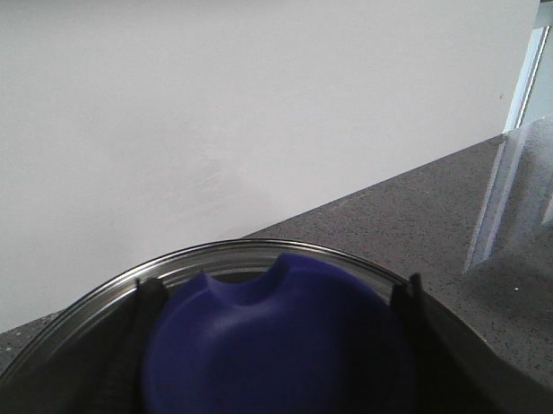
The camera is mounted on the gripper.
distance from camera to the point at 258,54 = 381 millimetres.
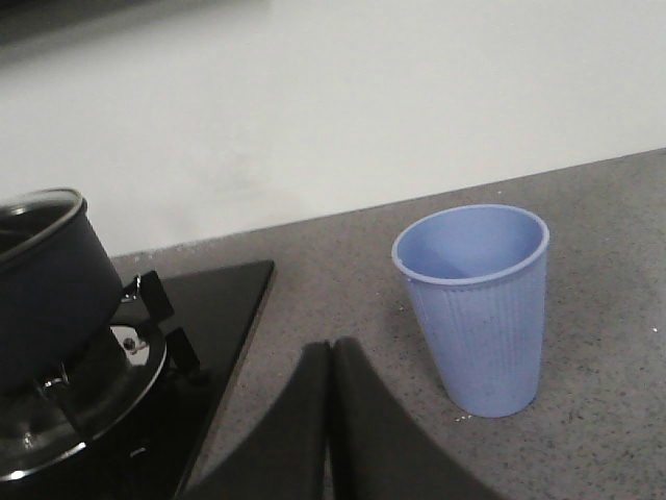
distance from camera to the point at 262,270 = 516 millimetres.
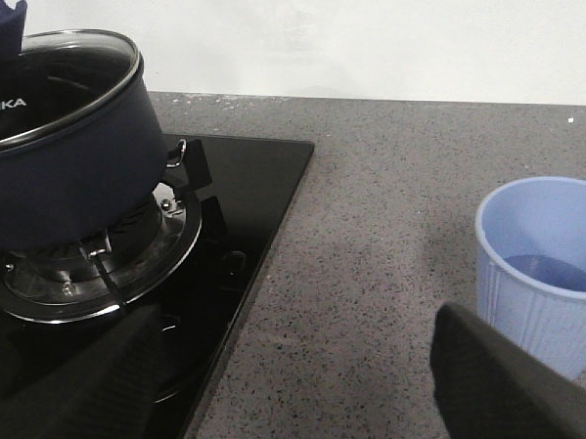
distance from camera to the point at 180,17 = 541 millimetres.
